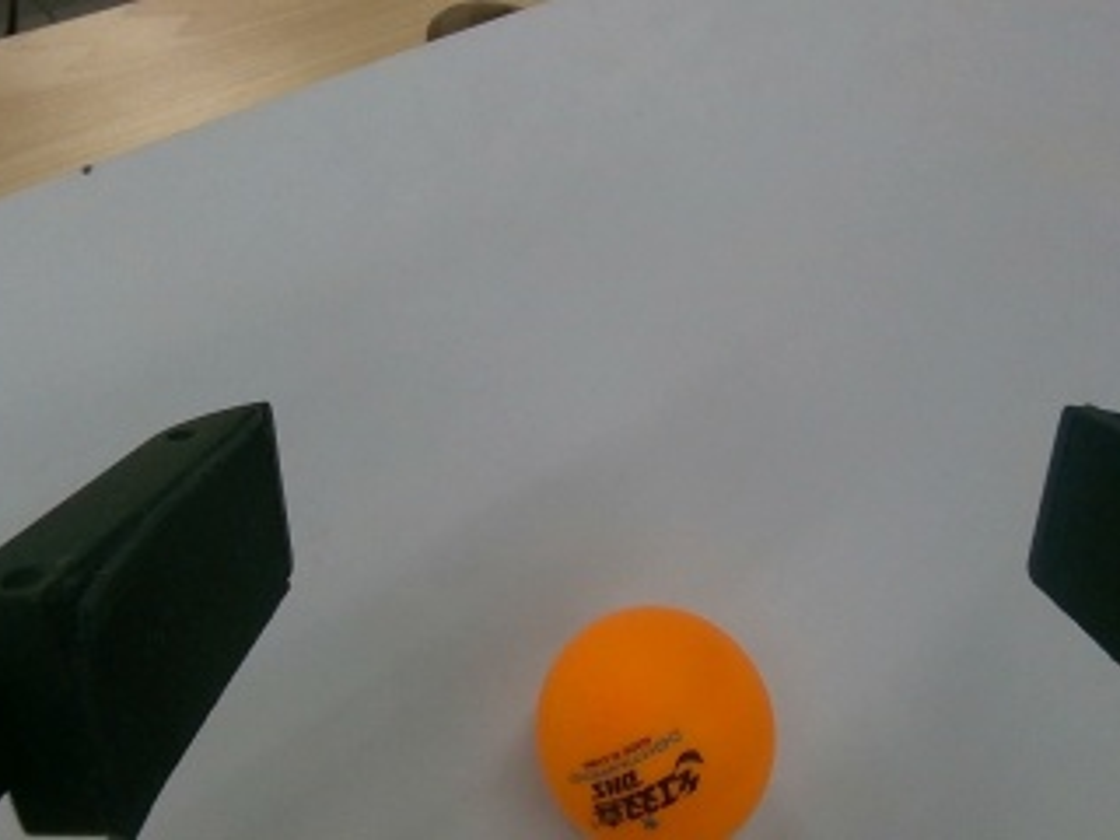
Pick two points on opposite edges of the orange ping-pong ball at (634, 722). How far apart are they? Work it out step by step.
Physical span ≈ 3.7 cm
Edge pixels: (537, 722), (771, 722)
Span in pixels = 771 − 537 = 234 px
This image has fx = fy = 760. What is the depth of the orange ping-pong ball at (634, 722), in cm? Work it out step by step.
Depth = focal length × physical span / span in pixels = 760 × 3.7 / 234 = 12.0 cm
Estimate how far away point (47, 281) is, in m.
0.19
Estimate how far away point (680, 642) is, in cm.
12.1
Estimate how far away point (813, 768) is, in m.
0.15
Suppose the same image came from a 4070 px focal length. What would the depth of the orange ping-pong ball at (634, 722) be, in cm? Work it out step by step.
Depth = focal length × physical span / span in pixels = 4070 × 3.7 / 234 = 64.4 cm
